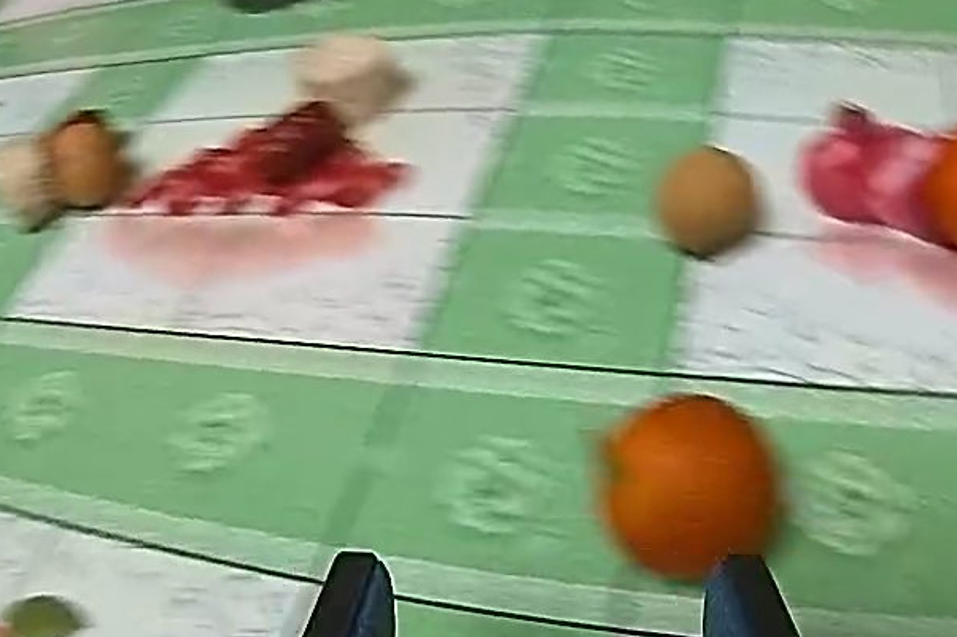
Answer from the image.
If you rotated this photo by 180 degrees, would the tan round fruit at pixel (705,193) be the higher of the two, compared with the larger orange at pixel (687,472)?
no

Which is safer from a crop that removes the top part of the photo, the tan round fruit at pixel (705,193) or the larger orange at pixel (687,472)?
the larger orange

